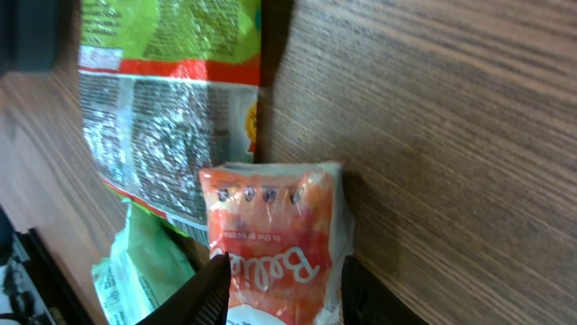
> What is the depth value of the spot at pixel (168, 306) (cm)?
about 6.1 centimetres
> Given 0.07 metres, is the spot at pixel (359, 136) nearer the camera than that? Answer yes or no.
no
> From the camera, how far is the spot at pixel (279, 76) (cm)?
about 13.3 centimetres
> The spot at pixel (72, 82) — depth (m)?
about 0.247 metres
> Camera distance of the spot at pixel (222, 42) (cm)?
about 11.9 centimetres
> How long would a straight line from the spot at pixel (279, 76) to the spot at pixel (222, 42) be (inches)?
about 1.1 inches
